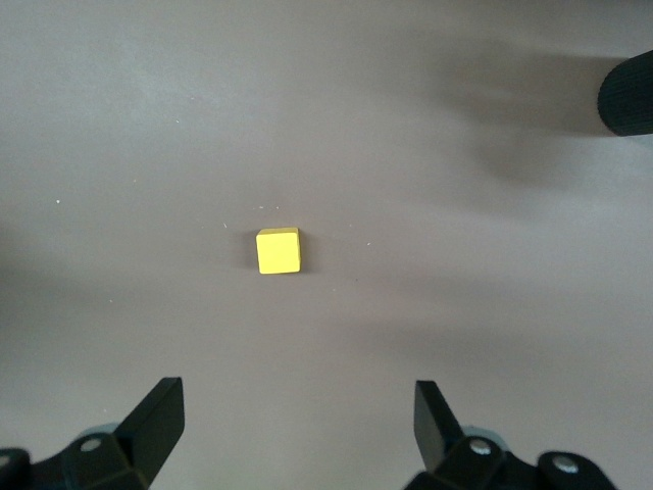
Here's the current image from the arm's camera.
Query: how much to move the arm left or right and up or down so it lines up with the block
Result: You point straight at the block after moving 4.6 centimetres to the left and 1.8 centimetres up.
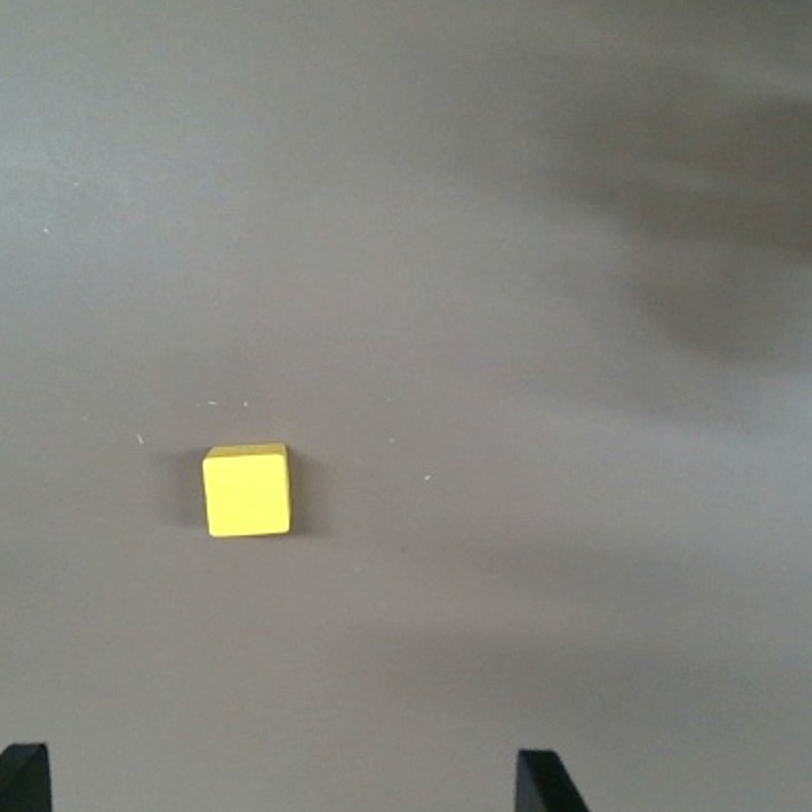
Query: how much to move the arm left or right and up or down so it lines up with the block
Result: You point straight at the block after moving 4.3 centimetres to the left and 1.5 centimetres up.
